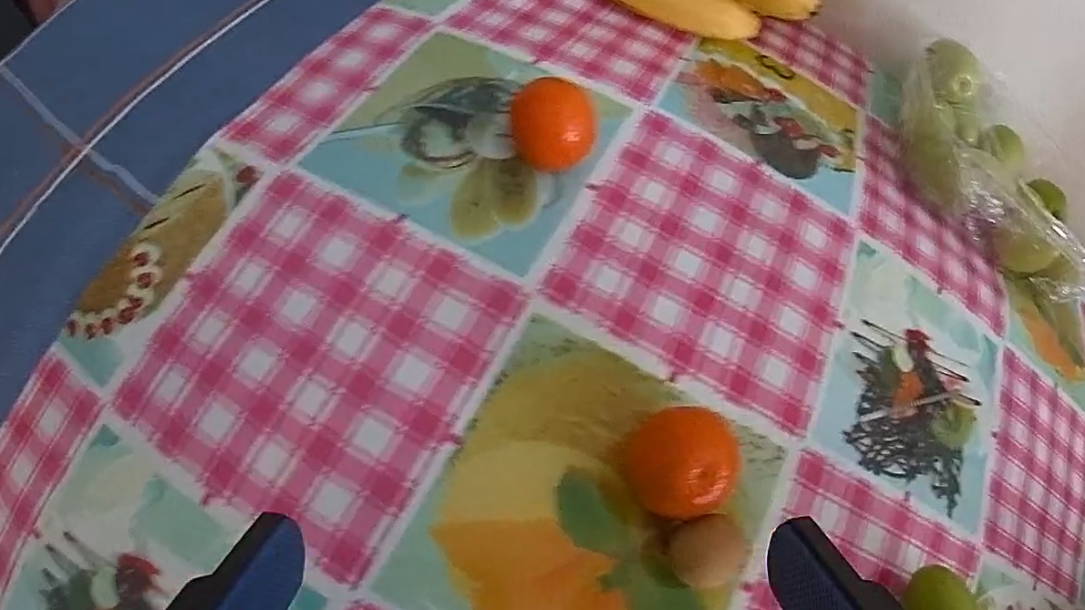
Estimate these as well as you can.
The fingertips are 2.1 inches off the table.
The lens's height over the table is 7.3 inches.
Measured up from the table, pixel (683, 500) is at 0.9 inches.
